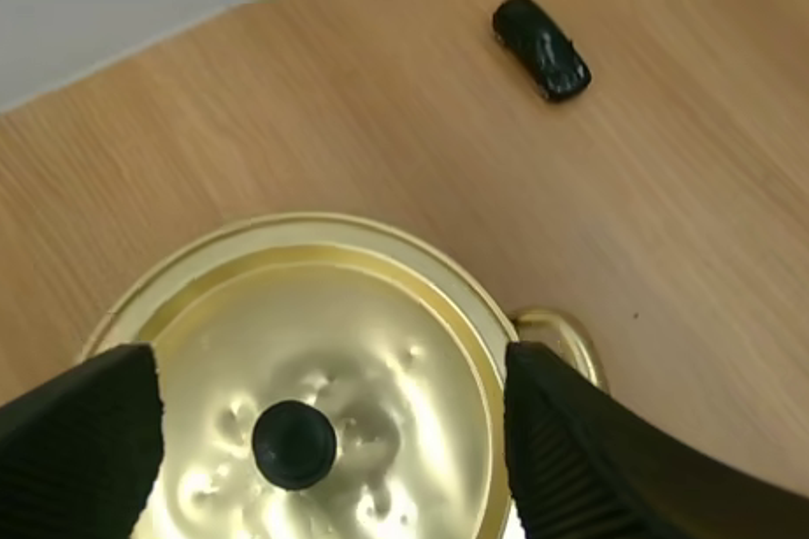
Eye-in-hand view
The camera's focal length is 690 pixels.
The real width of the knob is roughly 2.9 cm.
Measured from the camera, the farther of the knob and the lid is the lid.
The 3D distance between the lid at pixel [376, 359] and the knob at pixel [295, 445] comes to 4.8 cm.
